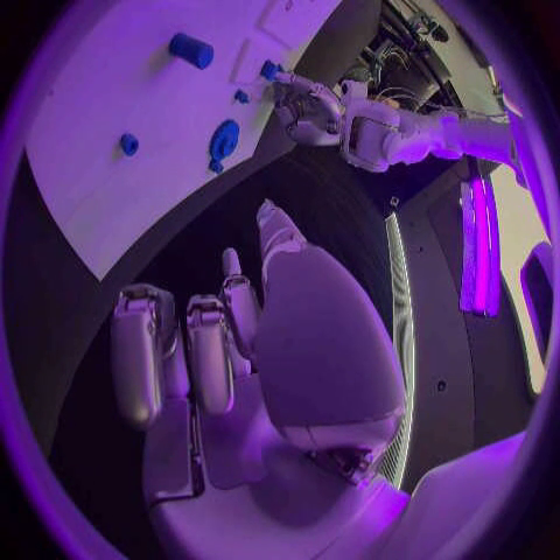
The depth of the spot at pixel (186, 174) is 199 mm.
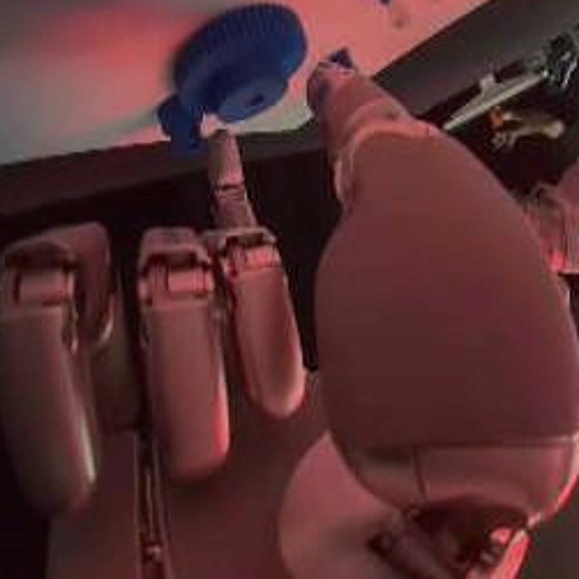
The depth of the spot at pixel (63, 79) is 82 mm.
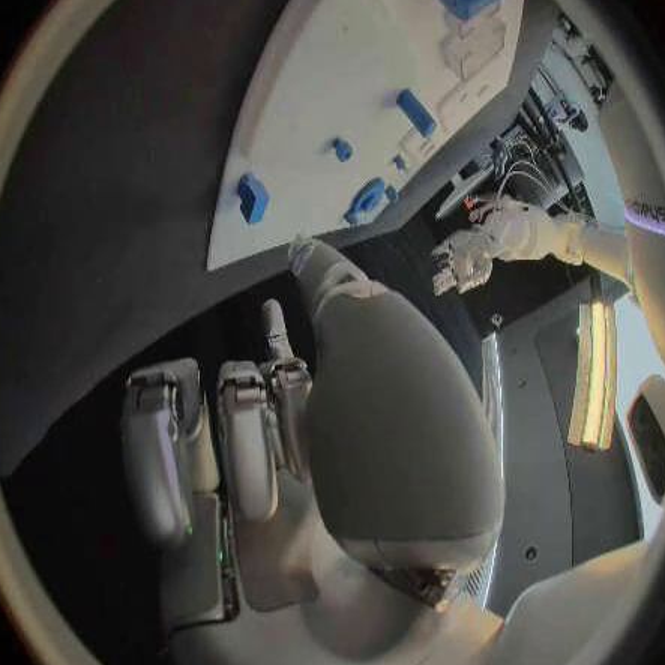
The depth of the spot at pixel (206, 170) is 105 mm.
